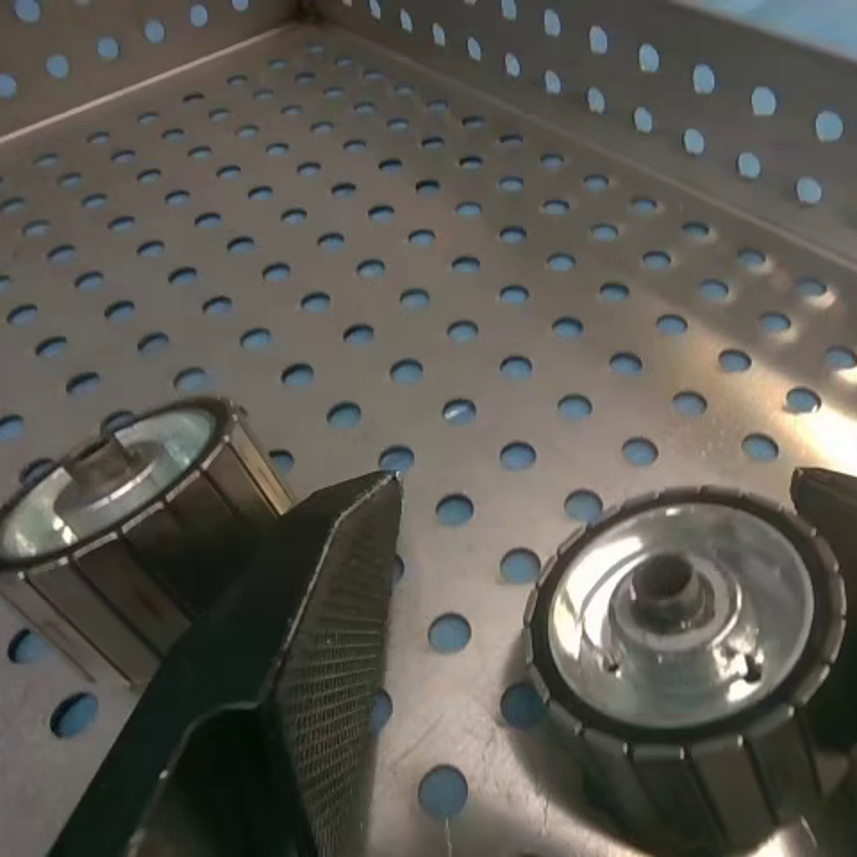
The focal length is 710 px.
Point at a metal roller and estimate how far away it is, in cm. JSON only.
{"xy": [127, 540], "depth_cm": 9.0}
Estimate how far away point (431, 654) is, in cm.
10.4
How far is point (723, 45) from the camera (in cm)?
14.6
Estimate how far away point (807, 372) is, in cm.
13.9
